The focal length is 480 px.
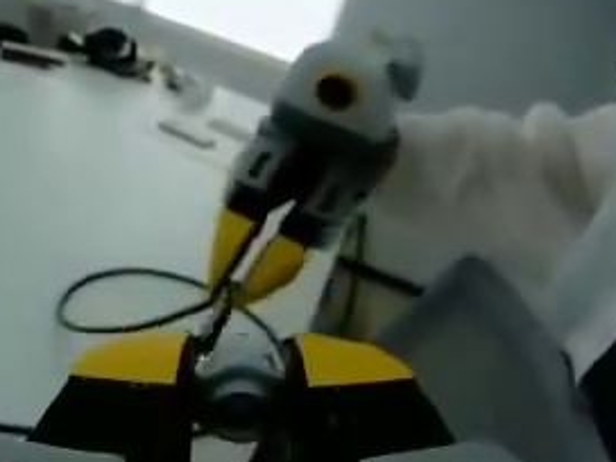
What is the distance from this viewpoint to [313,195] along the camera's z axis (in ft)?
0.951

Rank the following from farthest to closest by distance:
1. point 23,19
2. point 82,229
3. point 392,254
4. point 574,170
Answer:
point 392,254, point 23,19, point 82,229, point 574,170

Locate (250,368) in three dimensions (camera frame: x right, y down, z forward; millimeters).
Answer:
(-12, 31, 104)

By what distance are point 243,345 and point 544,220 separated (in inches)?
13.37

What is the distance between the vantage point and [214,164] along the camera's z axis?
41.90 inches

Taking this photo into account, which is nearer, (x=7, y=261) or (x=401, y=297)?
(x=7, y=261)

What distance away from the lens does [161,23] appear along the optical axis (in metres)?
2.394

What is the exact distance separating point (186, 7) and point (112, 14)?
19.11 inches

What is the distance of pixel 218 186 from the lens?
0.952 meters

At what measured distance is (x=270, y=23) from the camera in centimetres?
232.3

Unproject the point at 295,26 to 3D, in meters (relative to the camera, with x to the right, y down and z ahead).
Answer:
(-0.049, -1.047, 2.310)

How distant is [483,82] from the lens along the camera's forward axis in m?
2.244

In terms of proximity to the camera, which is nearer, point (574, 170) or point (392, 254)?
point (574, 170)

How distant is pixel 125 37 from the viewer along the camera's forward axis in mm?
1461

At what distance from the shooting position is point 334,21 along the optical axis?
2270 mm

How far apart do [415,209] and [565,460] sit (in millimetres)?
235

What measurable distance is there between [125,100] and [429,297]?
1.121 meters

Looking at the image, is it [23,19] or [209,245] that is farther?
[23,19]

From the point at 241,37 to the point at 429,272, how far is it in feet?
5.506

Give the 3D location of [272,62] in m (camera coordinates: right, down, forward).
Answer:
(-0.175, -0.876, 2.388)

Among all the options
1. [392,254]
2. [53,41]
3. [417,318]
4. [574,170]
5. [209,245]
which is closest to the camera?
[574,170]

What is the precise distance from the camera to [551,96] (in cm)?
220.6

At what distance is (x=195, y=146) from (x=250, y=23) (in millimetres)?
1494
